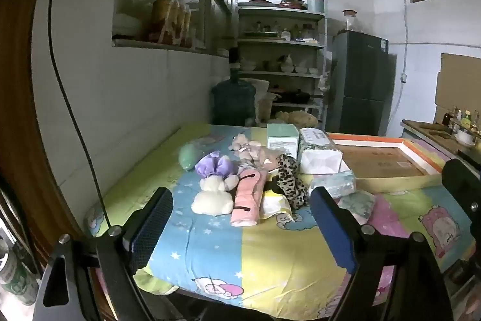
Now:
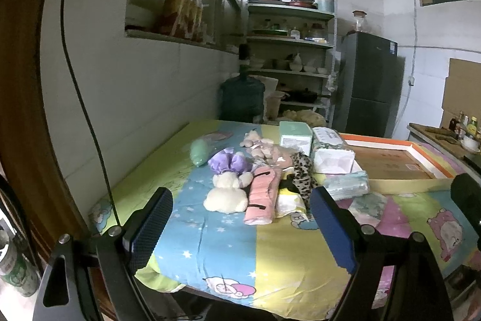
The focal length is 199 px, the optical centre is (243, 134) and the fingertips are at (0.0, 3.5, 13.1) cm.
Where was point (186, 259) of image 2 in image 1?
[174, 260]
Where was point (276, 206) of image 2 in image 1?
[261, 207]
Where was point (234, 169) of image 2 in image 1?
[220, 173]
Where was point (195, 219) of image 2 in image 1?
[183, 222]
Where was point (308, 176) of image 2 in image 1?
[293, 177]
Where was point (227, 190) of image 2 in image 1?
[213, 194]
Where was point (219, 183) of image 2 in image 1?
[206, 187]
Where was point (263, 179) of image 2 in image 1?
[249, 181]
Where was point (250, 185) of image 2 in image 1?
[236, 188]
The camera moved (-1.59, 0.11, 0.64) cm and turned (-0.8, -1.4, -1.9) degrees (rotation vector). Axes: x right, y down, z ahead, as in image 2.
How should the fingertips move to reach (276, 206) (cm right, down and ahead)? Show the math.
In image 1: (261, 207)
Lens distortion: too large to triangulate
Depth by eye ~ 25.1 cm
Right of the camera ~ 4.5 cm
Down from the camera ~ 9.6 cm
From the fingertips = (right, down, depth) - fingertips = (4.5, 9.6, 25.1) - (0.0, 3.5, 13.1) = (4.5, 6.1, 12.0) cm
Between the fingers? no
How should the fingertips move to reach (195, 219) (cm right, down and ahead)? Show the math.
In image 1: (183, 222)
Lens distortion: too large to triangulate
Depth by eye ~ 25.1 cm
Right of the camera ~ -6.5 cm
Down from the camera ~ 11.7 cm
From the fingertips = (right, down, depth) - fingertips = (-6.5, 11.7, 25.1) - (0.0, 3.5, 13.1) = (-6.5, 8.2, 12.0) cm
Between the fingers? no
